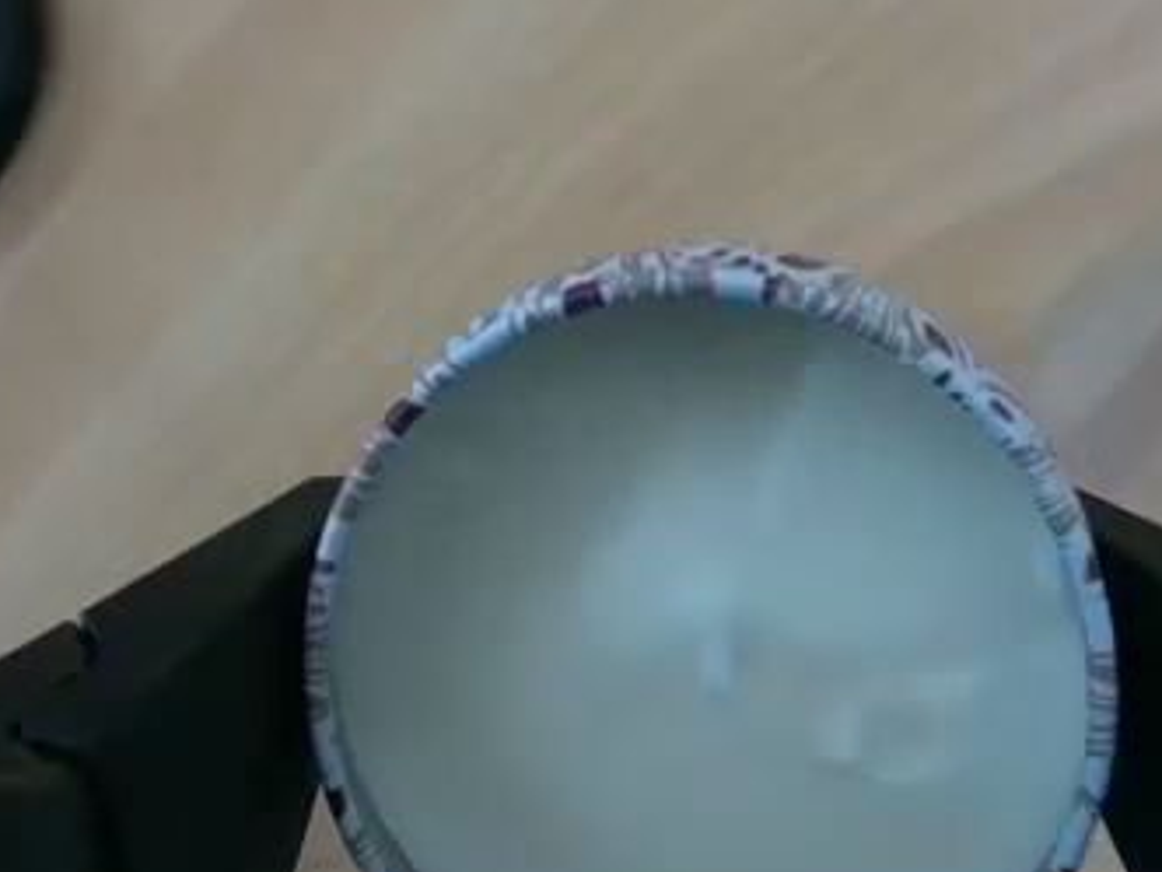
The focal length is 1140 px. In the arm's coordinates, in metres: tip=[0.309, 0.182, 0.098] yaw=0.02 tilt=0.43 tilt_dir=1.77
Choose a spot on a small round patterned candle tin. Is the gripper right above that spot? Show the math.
Small round patterned candle tin: pixel (705, 625)
Going straight down, the gripper lands at: (697, 528)
Gap right in the image ≈ 0.000 m
Gap up in the image ≈ -0.005 m
Image right, in the arm's axes = (cos(yaw), sin(yaw)) = (cos(0.02), sin(0.02)) = (1.000, 0.020)
Image up, in the arm's axes = (-sin(yaw), cos(yaw)) = (-0.020, 1.000)
Move = gap right × image right + gap up × image up = 0.000 × (1.000, 0.020) + (-0.005) × (-0.020, 1.000) = (0.000, -0.005) m
New position = tip + move = (0.309, 0.182) + (0.000, -0.005) = (0.309, 0.177) m
Distance to move = √(0.000² + (-0.005)²) = 0.005 m
Lined up (within 0.02 m)? 0.005 < 0.02, so yes
